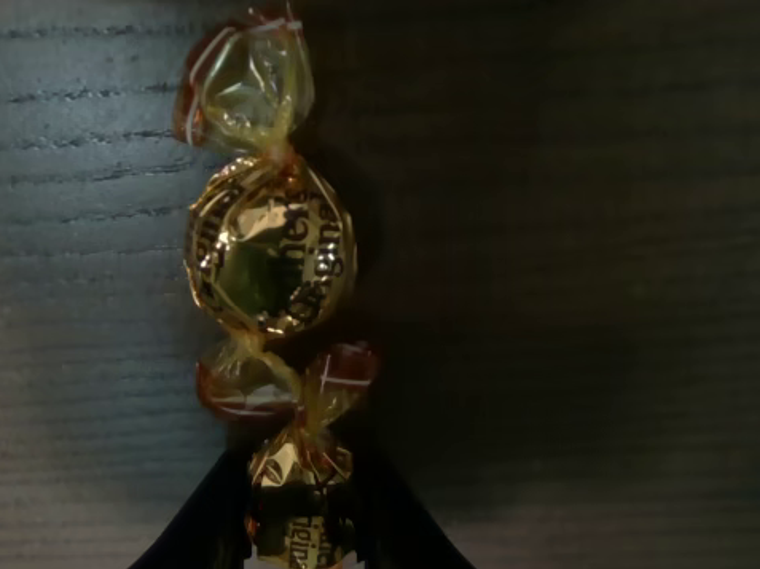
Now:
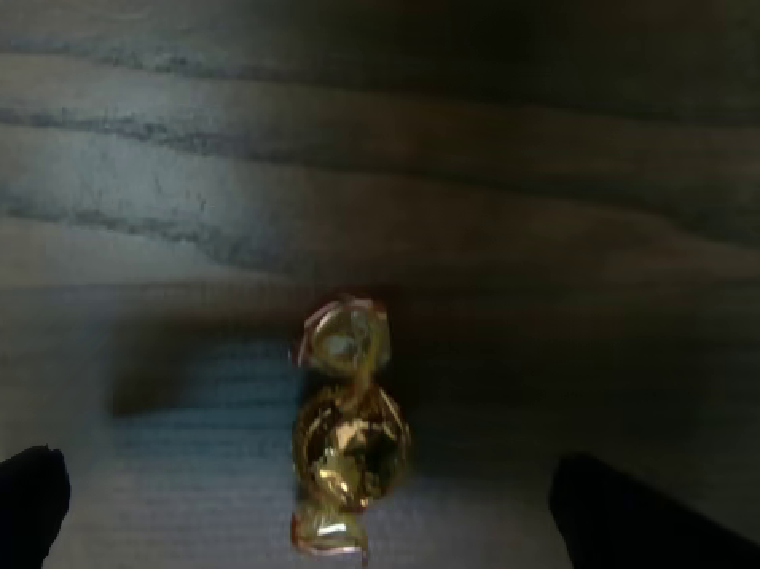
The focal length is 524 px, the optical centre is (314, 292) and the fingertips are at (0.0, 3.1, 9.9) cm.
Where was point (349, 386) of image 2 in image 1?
[258, 157]
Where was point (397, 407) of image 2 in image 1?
[332, 190]
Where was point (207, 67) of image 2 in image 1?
out of view
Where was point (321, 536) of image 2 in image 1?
[239, 390]
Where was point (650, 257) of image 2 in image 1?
out of view
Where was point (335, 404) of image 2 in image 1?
[236, 180]
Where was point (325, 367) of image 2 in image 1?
[226, 138]
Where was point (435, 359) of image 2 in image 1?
[387, 121]
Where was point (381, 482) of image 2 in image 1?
[315, 298]
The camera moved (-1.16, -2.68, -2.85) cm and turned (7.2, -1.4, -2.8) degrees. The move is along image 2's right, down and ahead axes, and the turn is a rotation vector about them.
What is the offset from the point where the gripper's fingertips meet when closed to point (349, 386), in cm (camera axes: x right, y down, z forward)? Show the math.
In image 1: (258, 157)
Lens distortion: small
With the camera's turn undone = (258, 157) rotated by (-7.2, 1.4, 2.8) degrees = (277, 223)
Disparity in y = 223 − 386 = -163 px
Pixels from centre = 223 − 292 = -69 px
Depth = (focal length × move down − pixels from centre × move ahead) ÷ disparity = (524 × (-2.68) − (-69) × (-2.85)) ÷ (-163) = (-1404.32 − 196.65) ÷ (-163) = -1600.97 ÷ (-163) = 9.8 cm
Right of the camera = (x − centre x) × depth ÷ focal length = (349 − 314) × 9.8 ÷ 524 = 0.7 cm
Down from the camera = (y − centre y) × depth ÷ focal length = (386 − 292) × 9.8 ÷ 524 = 1.8 cm
Offset = (right, down, depth) − fingertips = (0.7, 1.8, 9.8) − (0.0, 3.1, 9.9) = (0.7, -1.3, -0.1) cm
Is that point where the fingertips would close? maybe
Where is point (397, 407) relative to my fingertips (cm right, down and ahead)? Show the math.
In image 1: (332, 190)
Lens distortion: small
With the camera's turn undone = (332, 190) rotated by (-7.2, 1.4, 2.8) degrees = (348, 258)
Disparity in y = 258 − 407 = -149 px
Pixels from centre = 258 − 292 = -34 px
Depth = (focal length × move down − pixels from centre × move ahead) ÷ disparity = (524 × (-2.68) − (-34) × (-2.85)) ÷ (-149) = (-1404.32 − 96.9) ÷ (-149) = -1501.22 ÷ (-149) = 10.1 cm
Right of the camera = (x − centre x) × depth ÷ focal length = (397 − 314) × 10.1 ÷ 524 = 1.6 cm
Down from the camera = (y − centre y) × depth ÷ focal length = (407 − 292) × 10.1 ÷ 524 = 2.2 cm
Offset = (right, down, depth) − fingertips = (1.6, 2.2, 10.1) − (0.0, 3.1, 9.9) = (1.6, -0.9, 0.2) cm
Is that point where the fingertips would close? maybe
